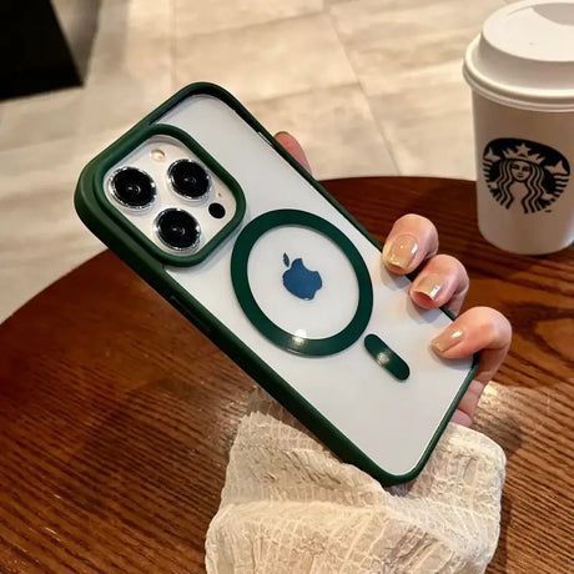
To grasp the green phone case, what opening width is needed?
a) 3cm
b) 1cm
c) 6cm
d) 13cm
c
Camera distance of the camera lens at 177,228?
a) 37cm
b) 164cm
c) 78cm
a
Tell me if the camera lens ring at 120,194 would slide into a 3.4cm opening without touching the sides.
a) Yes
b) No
a
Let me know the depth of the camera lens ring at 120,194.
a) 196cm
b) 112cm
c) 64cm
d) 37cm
d
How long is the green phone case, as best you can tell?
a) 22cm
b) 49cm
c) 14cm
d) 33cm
c
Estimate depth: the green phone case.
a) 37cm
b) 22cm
a
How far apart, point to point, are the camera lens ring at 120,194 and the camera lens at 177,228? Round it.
2cm.
